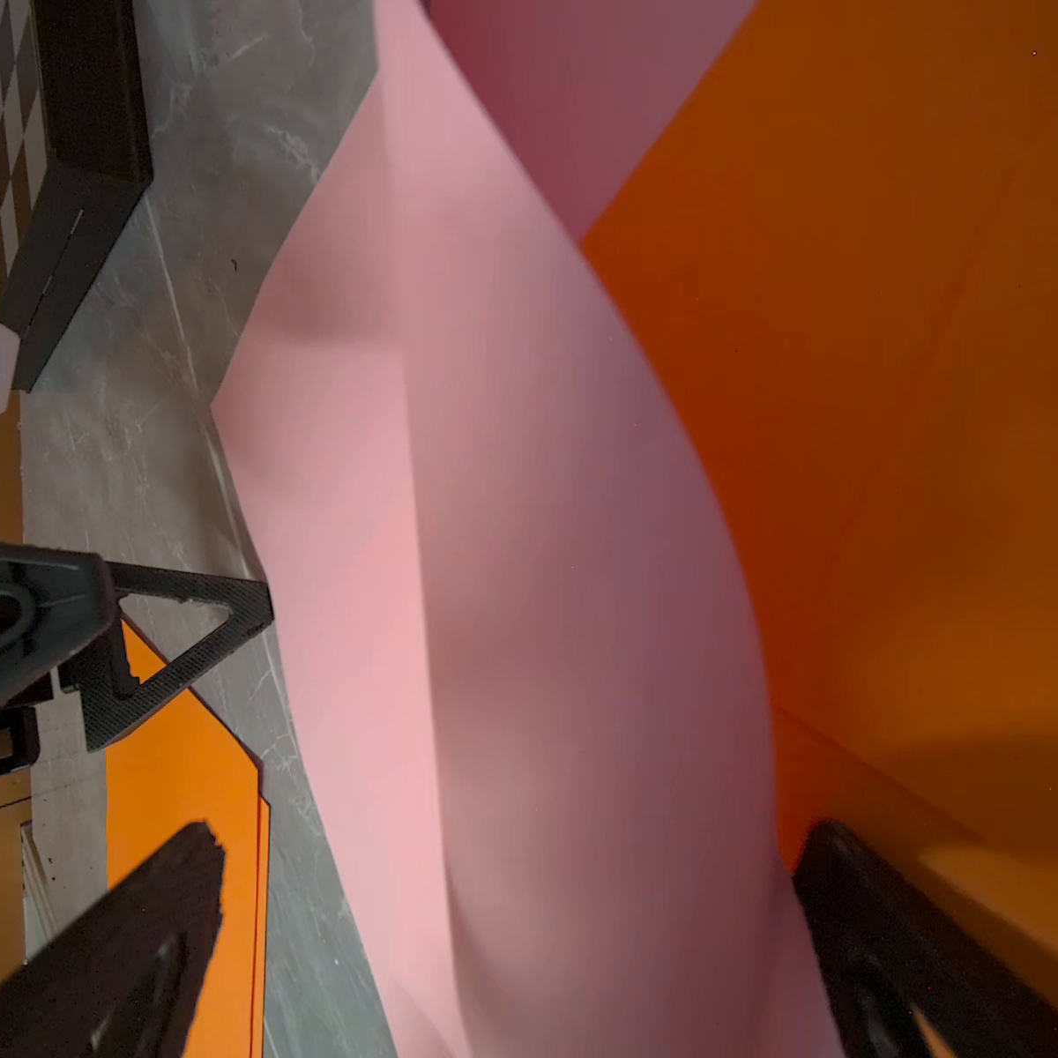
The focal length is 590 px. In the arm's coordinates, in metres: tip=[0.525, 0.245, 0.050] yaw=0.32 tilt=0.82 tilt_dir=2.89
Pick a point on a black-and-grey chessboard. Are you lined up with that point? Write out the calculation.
Black-and-grey chessboard: at (40, 166)
Spot straight below the gripper: (634, 772)
Offset right in the picture ~ -0.281 m
Offset up in the picture ~ 0.187 m
Picture right, in the arm's axes = (cos(yaw), sin(yaw)) = (cos(0.32), sin(0.32)) = (0.949, 0.315)
Picture up, in the arm's axes = (-sin(yaw), cos(yaw)) = (-0.315, 0.949)
Move = offset right * picture right + offset up * picture up = -0.281 * (0.949, 0.315) + 0.187 * (-0.315, 0.949) = (-0.326, 0.089) m
New position = tip + move = (0.525, 0.245) + (-0.326, 0.089) = (0.199, 0.334) m
Distance to move = sqrt((-0.326)**2 + 0.089**2) = 0.338 m
Lined up (within 0.02 m)? 0.338 >= 0.02, so no
